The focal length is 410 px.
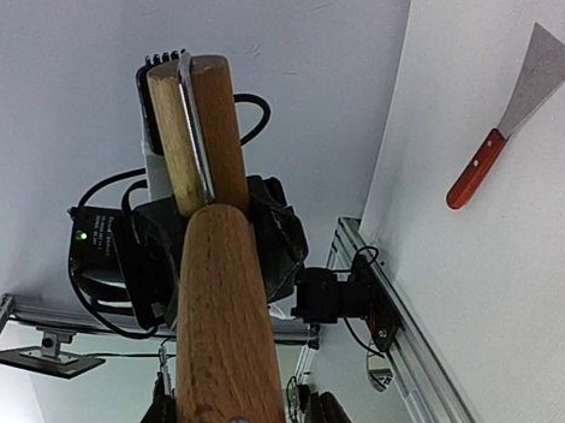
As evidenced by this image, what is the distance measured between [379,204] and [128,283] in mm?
587

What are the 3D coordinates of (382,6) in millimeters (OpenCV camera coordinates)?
(179, -353, 648)

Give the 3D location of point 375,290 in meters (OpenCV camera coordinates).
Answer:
(0.156, 0.131, 0.673)

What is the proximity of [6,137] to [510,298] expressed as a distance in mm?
819

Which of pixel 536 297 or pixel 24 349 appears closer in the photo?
pixel 536 297

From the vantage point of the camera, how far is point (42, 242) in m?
0.746

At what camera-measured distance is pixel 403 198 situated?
2.136 feet

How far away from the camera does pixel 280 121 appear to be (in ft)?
2.356

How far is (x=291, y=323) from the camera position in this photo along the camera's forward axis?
93.9 cm

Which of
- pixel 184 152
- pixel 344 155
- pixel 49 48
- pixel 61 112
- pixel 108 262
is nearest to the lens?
pixel 184 152

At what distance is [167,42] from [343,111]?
328mm

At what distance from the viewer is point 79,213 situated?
0.286 m

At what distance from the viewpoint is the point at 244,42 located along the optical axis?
25.30 inches

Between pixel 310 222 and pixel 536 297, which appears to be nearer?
pixel 536 297

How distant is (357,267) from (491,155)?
0.367 m

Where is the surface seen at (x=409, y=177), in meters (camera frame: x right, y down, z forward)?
(0.201, -0.053, 0.636)

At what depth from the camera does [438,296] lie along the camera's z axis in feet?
1.730

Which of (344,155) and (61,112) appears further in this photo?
(344,155)

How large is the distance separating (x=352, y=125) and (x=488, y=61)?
1.068ft

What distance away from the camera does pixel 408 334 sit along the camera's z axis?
0.572 m

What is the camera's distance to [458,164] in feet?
1.659

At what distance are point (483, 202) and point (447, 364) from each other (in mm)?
210

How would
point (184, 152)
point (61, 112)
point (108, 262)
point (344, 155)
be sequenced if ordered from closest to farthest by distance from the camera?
point (184, 152) → point (108, 262) → point (61, 112) → point (344, 155)
